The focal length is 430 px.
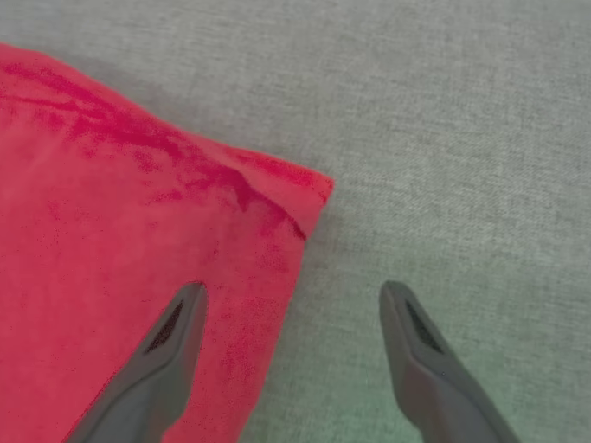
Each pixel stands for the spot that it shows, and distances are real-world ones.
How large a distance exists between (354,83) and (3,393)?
0.18m

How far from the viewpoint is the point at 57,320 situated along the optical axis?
0.15m

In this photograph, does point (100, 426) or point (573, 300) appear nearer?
point (100, 426)

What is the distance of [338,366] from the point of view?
15.9cm

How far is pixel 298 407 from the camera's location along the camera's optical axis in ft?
0.51

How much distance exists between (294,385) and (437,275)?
6.9 centimetres

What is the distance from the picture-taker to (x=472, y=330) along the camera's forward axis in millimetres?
164

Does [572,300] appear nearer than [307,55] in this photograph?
Yes

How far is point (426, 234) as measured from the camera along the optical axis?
0.575 feet

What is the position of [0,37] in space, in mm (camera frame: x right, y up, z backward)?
(-150, 94, -211)

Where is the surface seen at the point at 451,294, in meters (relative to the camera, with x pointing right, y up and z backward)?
(0.060, -0.028, -0.167)

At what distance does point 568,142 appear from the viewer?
193mm

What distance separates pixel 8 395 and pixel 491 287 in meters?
0.18

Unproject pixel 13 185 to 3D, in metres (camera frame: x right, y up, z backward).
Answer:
(-0.111, 0.014, -0.165)

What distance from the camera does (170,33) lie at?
21.1 centimetres

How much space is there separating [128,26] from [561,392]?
247mm

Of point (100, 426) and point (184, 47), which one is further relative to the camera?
point (184, 47)

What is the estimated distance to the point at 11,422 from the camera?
0.14m

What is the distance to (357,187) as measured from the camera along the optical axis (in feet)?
0.60

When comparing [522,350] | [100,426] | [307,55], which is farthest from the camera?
[307,55]

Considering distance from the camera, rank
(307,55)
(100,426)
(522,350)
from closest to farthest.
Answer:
1. (100,426)
2. (522,350)
3. (307,55)

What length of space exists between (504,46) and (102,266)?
208 millimetres

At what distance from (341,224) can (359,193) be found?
16 millimetres
